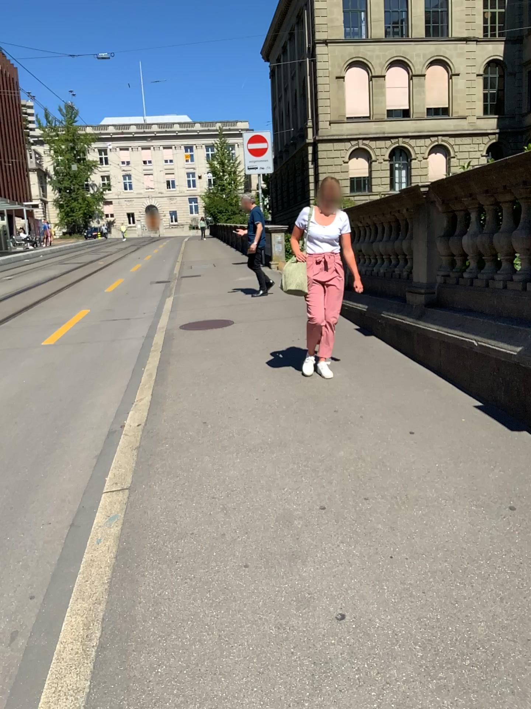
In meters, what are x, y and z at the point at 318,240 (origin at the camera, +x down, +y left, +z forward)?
(-0.91, -0.42, 4.85)

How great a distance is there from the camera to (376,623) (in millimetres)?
2010

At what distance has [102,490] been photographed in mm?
3217

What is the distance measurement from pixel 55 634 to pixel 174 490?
102 centimetres

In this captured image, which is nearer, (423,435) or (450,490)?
(450,490)

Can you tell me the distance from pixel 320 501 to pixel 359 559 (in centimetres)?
52

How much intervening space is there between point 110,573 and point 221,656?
0.73m

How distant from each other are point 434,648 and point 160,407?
2.98 meters

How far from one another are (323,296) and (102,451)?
2.19 metres

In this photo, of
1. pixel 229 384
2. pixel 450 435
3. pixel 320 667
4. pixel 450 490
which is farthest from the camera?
pixel 229 384

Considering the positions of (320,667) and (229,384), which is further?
(229,384)

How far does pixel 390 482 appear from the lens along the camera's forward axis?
3018 millimetres

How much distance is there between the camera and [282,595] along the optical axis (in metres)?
2.19

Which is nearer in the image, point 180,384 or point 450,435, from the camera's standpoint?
point 450,435

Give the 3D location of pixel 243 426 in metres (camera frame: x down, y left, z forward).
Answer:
(0.50, 0.16, 3.99)

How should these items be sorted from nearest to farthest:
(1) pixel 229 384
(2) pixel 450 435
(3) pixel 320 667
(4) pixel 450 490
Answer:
(3) pixel 320 667 → (4) pixel 450 490 → (2) pixel 450 435 → (1) pixel 229 384

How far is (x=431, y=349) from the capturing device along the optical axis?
4.87 m

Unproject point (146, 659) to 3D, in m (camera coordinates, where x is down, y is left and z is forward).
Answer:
(1.01, 0.39, 1.94)

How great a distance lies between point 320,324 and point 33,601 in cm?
314

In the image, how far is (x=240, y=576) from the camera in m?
2.33

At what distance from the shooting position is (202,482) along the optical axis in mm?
3195

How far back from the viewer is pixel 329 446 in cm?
355

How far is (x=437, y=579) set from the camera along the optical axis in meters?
2.21
